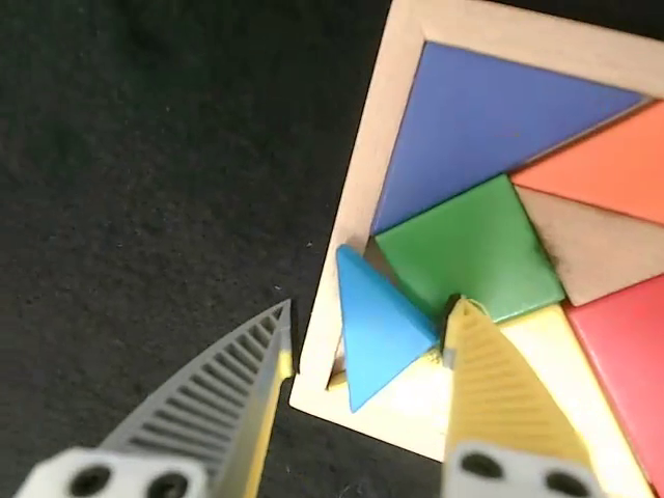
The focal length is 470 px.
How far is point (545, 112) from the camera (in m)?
0.109
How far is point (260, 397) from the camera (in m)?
0.098
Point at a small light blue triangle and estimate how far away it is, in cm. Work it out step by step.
Location: (379, 323)
Edges: (342, 329), (431, 320)
Size in the image = sqrt((431 - 342)^2 + (329 - 320)^2) = 89 px
Physical size: about 2.4 cm
Depth = focal length * physical size / size in the image = 470 * 2.4 / 89 = 12.7 cm
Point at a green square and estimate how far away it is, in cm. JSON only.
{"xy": [472, 250], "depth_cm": 12.1}
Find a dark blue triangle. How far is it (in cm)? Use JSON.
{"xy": [477, 115], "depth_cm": 11.3}
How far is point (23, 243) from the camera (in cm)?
16.1
